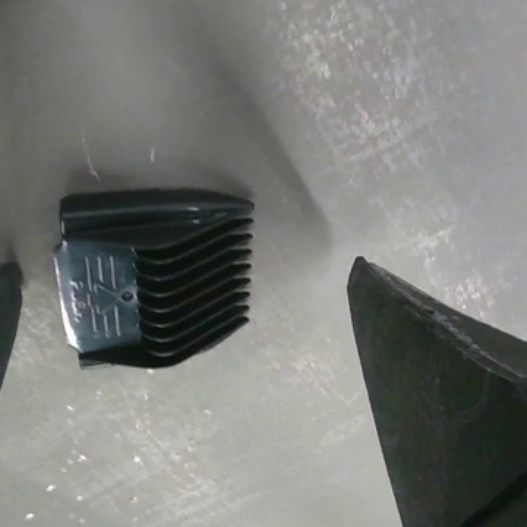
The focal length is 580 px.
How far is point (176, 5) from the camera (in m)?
0.125
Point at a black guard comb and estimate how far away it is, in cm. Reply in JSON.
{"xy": [155, 261], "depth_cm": 13.7}
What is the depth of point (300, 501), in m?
0.214
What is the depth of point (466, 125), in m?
0.149
